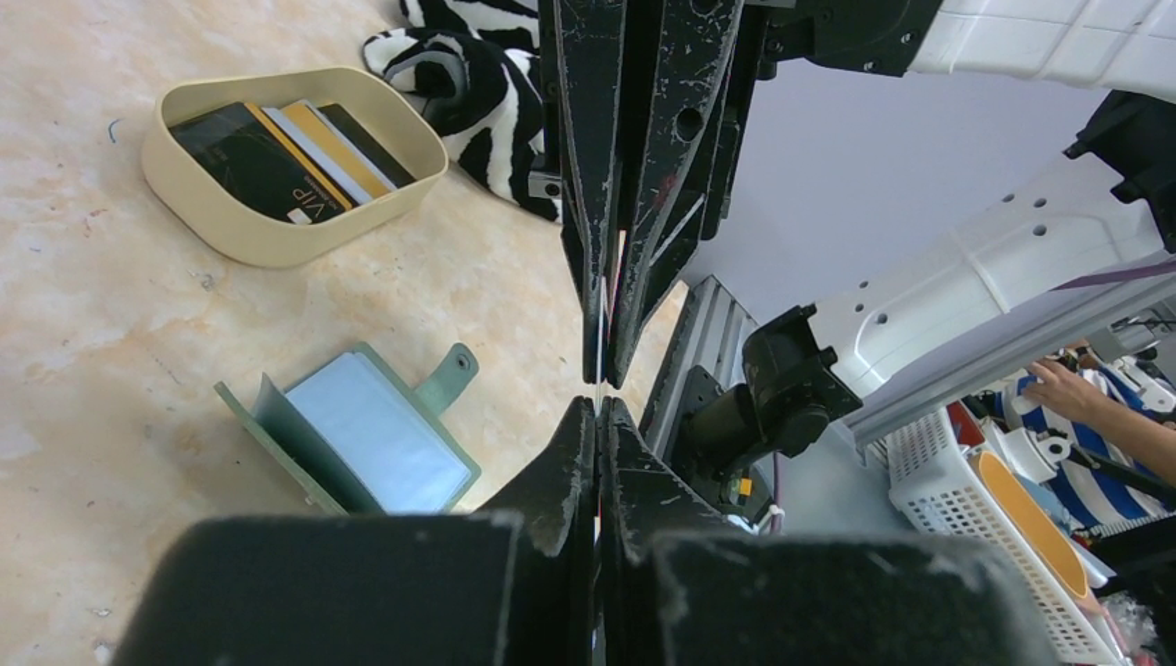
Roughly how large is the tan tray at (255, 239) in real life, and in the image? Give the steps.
True size ≈ 19.1 cm
Opposite edges: (149, 183), (446, 152)
Apparent size = sqrt((446 - 149)^2 + (183 - 152)^2) = 299 px
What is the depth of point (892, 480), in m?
0.784
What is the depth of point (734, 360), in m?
0.687
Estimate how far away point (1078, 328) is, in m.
0.664
